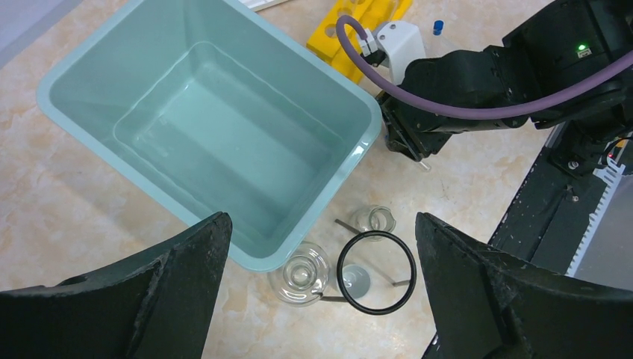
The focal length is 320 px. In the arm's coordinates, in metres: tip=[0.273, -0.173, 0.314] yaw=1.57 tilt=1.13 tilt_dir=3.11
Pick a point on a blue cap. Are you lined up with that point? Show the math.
Blue cap: pixel (438, 26)
Going straight down, the gripper lands at: (311, 248)
Error right in the image ≈ 0.174 m
Error up in the image ≈ 0.297 m
Image right, in the arm's axes = (cos(yaw), sin(yaw)) = (cos(1.57), sin(1.57)) = (0.001, 1.000)
Image up, in the arm's axes = (-sin(yaw), cos(yaw)) = (-1.000, 0.001)
Move = error right × image right + error up × image up = 0.174 × (0.001, 1.000) + 0.297 × (-1.000, 0.001) = (-0.297, 0.174) m
Target = tip + move = (0.273, -0.173) + (-0.297, 0.174) = (-0.024, 0.001) m
Distance to move = √((-0.297)² + 0.174²) = 0.344 m
Lined up (within 0.02 m)? 0.344 ≥ 0.02, so no
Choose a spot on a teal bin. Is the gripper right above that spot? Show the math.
Teal bin: pixel (212, 110)
Going straight down, the gripper lands at: (311, 248)
Error right in the image ≈ -0.142 m
Error up in the image ≈ 0.195 m
Image right, in the arm's axes = (cos(yaw), sin(yaw)) = (cos(1.57), sin(1.57)) = (0.001, 1.000)
Image up, in the arm's axes = (-sin(yaw), cos(yaw)) = (-1.000, 0.001)
Move = error right × image right + error up × image up = -0.142 × (0.001, 1.000) + 0.195 × (-1.000, 0.001) = (-0.195, -0.142) m
Target = tip + move = (0.273, -0.173) + (-0.195, -0.142) = (0.078, -0.315) m
Distance to move = √((-0.195)² + (-0.142)²) = 0.241 m
Lined up (within 0.02 m)? 0.241 ≥ 0.02, so no
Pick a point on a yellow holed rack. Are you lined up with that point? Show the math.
Yellow holed rack: pixel (324, 37)
Going straight down, the gripper lands at: (311, 248)
Error right in the image ≈ 0.014 m
Error up in the image ≈ 0.260 m
Image right, in the arm's axes = (cos(yaw), sin(yaw)) = (cos(1.57), sin(1.57)) = (0.001, 1.000)
Image up, in the arm's axes = (-sin(yaw), cos(yaw)) = (-1.000, 0.001)
Move = error right × image right + error up × image up = 0.014 × (0.001, 1.000) + 0.260 × (-1.000, 0.001) = (-0.260, 0.014) m
Target = tip + move = (0.273, -0.173) + (-0.260, 0.014) = (0.013, -0.159) m
Distance to move = √((-0.260)² + 0.014²) = 0.260 m
Lined up (within 0.02 m)? 0.260 ≥ 0.02, so no
